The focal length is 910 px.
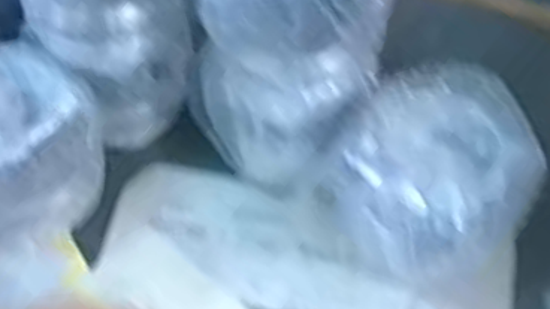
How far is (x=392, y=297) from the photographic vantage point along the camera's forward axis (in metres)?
0.656

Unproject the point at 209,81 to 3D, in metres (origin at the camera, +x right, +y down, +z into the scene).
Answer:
(-0.048, -0.054, 0.670)

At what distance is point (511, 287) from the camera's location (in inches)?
26.03

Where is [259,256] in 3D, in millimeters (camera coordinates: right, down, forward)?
(-12, 75, 685)

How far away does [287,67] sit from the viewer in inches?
23.27

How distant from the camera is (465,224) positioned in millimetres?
571

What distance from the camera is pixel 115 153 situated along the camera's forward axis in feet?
2.380

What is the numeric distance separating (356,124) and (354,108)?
0.040 ft

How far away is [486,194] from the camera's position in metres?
0.580

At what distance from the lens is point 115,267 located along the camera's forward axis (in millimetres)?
667

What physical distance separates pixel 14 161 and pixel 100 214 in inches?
4.17

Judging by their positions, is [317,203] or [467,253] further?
[317,203]

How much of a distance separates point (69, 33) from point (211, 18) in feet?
0.366

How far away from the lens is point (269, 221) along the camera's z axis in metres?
0.704

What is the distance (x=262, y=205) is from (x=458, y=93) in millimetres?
176

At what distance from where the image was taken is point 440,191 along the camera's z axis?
0.583 meters

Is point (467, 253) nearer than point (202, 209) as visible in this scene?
Yes

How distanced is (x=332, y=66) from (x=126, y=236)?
0.207 m

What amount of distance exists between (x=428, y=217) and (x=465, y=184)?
34mm

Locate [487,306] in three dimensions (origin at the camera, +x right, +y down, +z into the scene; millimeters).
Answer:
(147, 105, 652)
